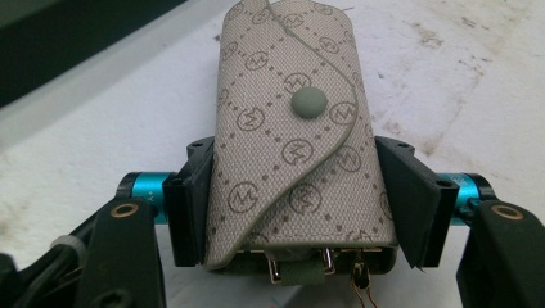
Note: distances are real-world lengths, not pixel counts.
How far is it from pixel (523,60) over to pixel (196,53)? Reply in plain English. -> Pixel (523,60) and pixel (196,53) sit about 17.4 cm from each other.
Let me know how far beyond pixel (382,289) pixel (39,36) sits along the viewing direction. Reply in plain English. -> Behind pixel (382,289), at a greater camera distance, sits pixel (39,36), by 2.9 cm.
What's the camera's distance to pixel (523,60)? Reply in plain English. -> Seen from the camera, pixel (523,60) lies at a depth of 14.8 cm.
What is the true 3D distance from pixel (144,14) to pixel (39,36)? Reply in plain English. -> Straight-line distance, pixel (144,14) to pixel (39,36): 5.1 cm.
What's the camera's distance to pixel (104,185)? Reply in plain English. -> Pixel (104,185) has a depth from the camera of 10.6 cm.
